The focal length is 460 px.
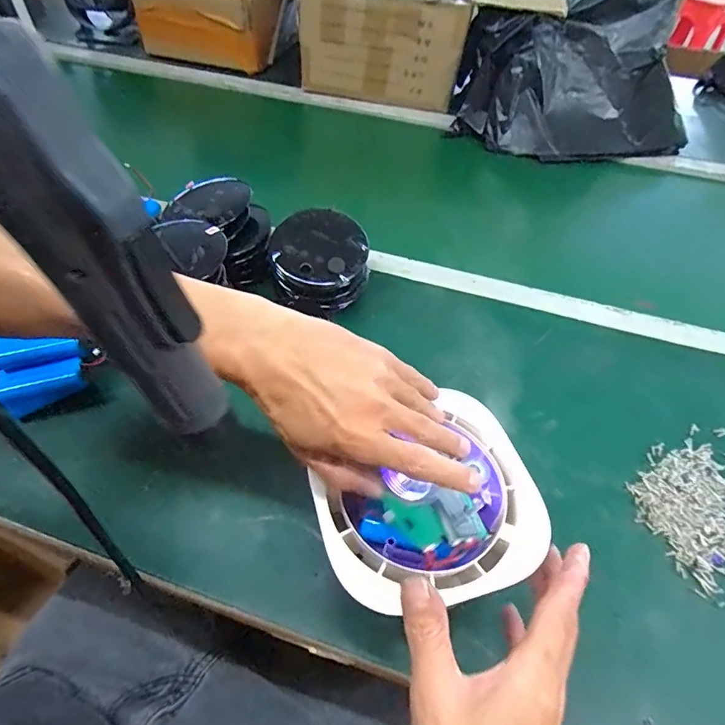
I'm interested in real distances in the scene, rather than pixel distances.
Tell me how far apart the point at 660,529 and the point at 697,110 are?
40.83 inches

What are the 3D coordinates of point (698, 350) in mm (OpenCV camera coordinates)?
(375, -14, 530)

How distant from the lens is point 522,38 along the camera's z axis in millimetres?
766

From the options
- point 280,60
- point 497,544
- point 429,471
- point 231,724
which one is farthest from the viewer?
point 280,60

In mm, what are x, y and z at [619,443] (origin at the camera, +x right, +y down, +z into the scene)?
(242, 76, 445)

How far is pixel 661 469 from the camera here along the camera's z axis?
42.7 cm

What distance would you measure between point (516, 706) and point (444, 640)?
1.55 inches

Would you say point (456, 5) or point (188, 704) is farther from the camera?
point (456, 5)

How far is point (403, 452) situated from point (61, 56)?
1014mm

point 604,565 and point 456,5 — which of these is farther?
point 456,5

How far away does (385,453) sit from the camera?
24.5cm

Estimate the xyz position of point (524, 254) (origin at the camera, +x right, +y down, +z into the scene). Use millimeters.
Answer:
(289, -193, 834)

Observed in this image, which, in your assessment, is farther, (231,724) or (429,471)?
(231,724)

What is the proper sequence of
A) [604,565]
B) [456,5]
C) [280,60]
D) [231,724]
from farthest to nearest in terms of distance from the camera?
[280,60], [456,5], [231,724], [604,565]

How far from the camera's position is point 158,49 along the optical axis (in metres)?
0.922

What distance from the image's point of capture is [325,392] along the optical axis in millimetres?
250

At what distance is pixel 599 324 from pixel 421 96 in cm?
57.1

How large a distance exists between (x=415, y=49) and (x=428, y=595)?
34.49 inches

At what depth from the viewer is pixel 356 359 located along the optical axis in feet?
0.869

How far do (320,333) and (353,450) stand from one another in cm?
7.2

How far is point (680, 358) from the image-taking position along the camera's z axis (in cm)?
52.0

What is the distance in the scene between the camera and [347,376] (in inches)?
10.01

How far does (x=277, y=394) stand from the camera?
0.258 m
